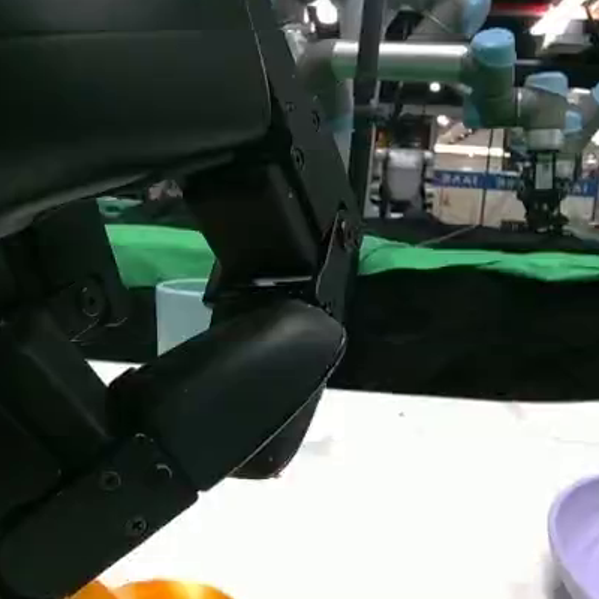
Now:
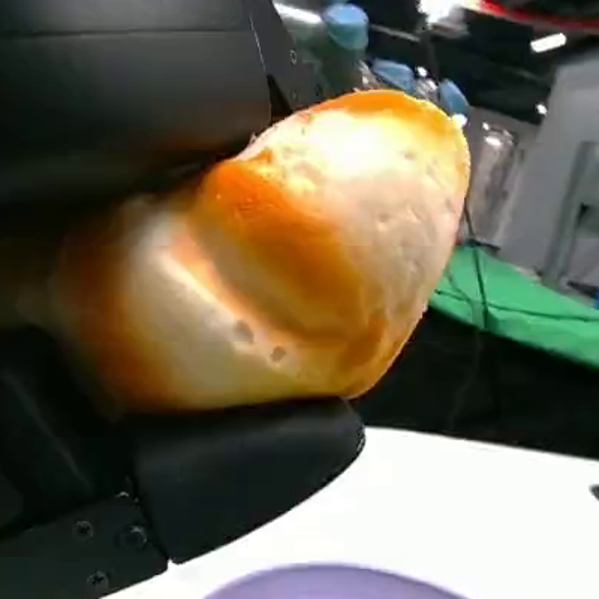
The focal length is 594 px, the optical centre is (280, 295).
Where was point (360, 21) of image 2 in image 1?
[506, 41]
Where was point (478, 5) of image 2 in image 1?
[597, 13]
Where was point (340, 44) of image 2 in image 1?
[491, 65]
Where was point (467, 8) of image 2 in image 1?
[586, 19]
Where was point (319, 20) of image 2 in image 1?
[465, 48]
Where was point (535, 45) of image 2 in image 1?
out of view
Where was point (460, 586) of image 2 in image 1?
out of view
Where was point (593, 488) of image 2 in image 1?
out of view
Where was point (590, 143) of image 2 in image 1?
out of view
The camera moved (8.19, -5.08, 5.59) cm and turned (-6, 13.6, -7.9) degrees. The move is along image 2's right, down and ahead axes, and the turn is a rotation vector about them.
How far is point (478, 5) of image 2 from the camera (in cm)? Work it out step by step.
Same point in image 1: (597, 13)
Lens distortion: too large to triangulate
Depth by eye ≈ 563.1 cm
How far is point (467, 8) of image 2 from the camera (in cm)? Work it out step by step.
Same point in image 1: (586, 19)
Lens distortion: small
With the camera's turn undone = (586, 19) rotated by (6, -13.6, 7.9) degrees = (471, 5)
Shift in x = 471 − 467 = 4 px, too small to triangulate
Depth by eye ≈ 572.2 cm
